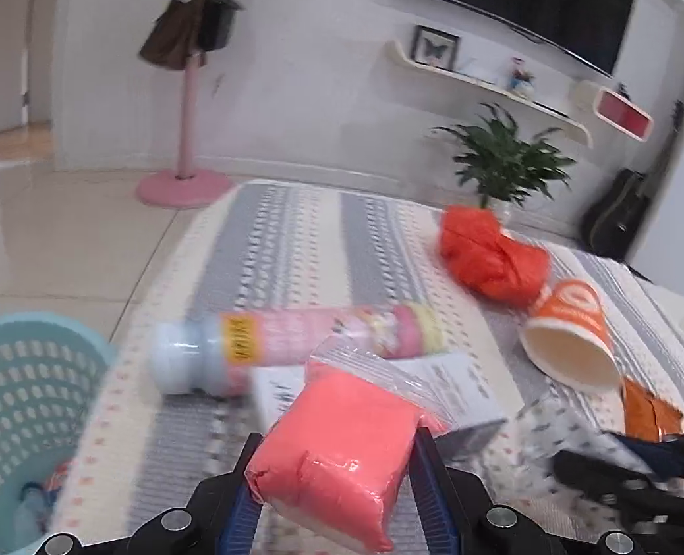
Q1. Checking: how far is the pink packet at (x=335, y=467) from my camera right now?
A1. about 9.1 centimeters

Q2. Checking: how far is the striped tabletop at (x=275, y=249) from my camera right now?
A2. about 37.3 centimeters

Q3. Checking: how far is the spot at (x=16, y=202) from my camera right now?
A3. about 123.3 centimeters

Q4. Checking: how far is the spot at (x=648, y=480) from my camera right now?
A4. about 11.4 centimeters

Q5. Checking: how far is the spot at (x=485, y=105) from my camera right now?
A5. about 159.1 centimeters

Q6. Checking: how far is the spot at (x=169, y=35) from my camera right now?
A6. about 104.3 centimeters

